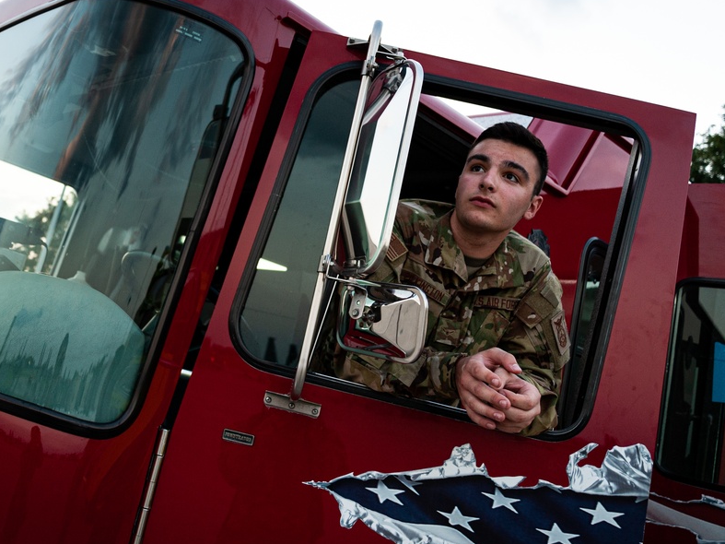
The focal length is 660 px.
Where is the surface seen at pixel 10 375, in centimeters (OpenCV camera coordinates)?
(-84, 25, 155)

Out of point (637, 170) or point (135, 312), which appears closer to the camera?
point (135, 312)

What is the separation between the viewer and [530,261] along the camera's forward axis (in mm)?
2082

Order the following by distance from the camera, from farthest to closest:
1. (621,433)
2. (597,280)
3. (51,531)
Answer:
(597,280) → (621,433) → (51,531)

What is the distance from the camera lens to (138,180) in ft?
5.40

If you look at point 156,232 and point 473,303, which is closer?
point 156,232

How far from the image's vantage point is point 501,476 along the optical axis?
1698mm

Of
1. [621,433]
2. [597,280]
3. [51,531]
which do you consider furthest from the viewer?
[597,280]

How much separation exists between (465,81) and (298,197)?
573mm

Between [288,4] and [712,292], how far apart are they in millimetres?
2286

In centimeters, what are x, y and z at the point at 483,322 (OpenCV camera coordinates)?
(37, 15, 203)

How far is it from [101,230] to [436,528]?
3.68 ft

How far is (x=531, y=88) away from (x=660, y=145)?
400 millimetres

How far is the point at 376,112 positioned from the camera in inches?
61.5

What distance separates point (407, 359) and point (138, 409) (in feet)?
2.21

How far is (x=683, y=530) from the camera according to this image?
2759 millimetres

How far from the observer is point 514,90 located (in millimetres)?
1881

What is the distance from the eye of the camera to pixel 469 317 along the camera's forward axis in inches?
79.5

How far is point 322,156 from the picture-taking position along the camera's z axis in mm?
1938

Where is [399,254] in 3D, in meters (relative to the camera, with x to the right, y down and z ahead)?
(0.11, -0.05, 1.93)

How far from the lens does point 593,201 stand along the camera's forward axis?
9.52 ft

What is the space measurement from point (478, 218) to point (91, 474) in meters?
1.21
